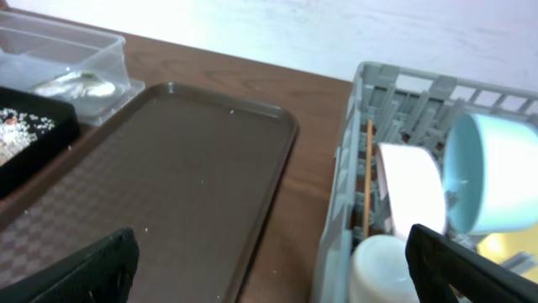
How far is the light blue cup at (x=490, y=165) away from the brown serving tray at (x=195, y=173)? Roughly 33.4 centimeters.
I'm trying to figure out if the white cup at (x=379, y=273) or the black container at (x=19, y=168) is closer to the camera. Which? The nearer one is the white cup.
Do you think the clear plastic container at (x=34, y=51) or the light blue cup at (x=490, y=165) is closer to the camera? The light blue cup is closest.
